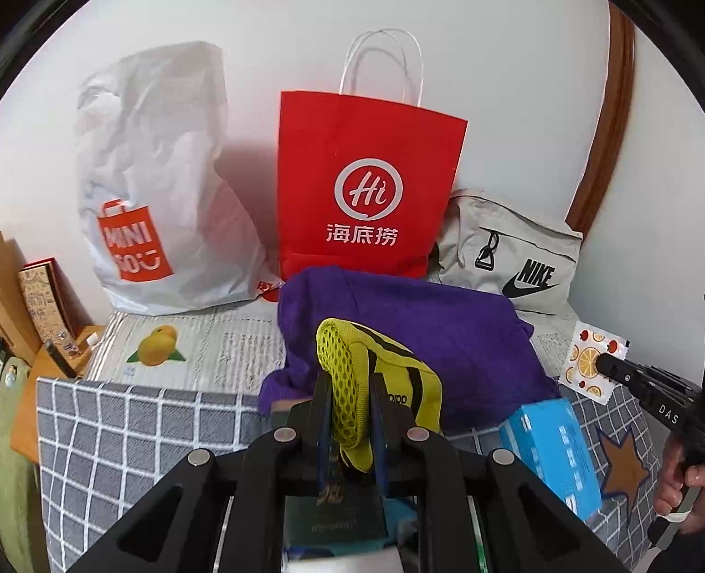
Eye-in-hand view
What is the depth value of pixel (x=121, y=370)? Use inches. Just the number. 9.6
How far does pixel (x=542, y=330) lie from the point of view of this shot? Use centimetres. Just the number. 42.6
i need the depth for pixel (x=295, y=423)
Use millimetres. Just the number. 83
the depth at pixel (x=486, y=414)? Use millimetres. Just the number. 254
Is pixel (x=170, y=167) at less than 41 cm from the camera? yes
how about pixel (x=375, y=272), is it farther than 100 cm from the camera no
